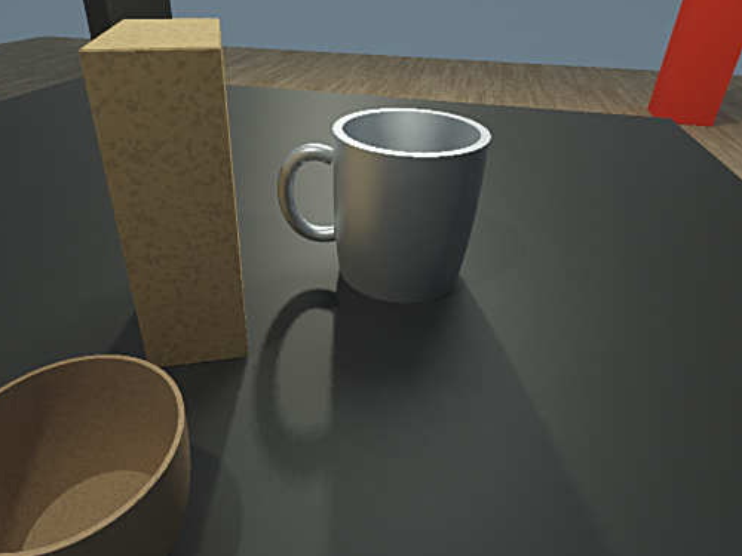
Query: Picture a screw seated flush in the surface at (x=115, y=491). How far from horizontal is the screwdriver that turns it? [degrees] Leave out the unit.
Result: 90
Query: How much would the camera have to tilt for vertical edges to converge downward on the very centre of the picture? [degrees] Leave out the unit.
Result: 56
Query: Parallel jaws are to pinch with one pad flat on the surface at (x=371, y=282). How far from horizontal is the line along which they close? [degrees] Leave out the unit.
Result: 8
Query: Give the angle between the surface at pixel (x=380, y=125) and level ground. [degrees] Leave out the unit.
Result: 90
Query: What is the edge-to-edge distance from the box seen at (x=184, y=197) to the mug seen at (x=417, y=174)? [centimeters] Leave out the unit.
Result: 2.6
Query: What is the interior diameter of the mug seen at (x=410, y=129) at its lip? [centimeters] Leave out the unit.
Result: 8.0
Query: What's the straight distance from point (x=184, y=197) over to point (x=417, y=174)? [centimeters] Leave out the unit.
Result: 11.5
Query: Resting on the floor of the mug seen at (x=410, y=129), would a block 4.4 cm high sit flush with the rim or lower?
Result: Yes.
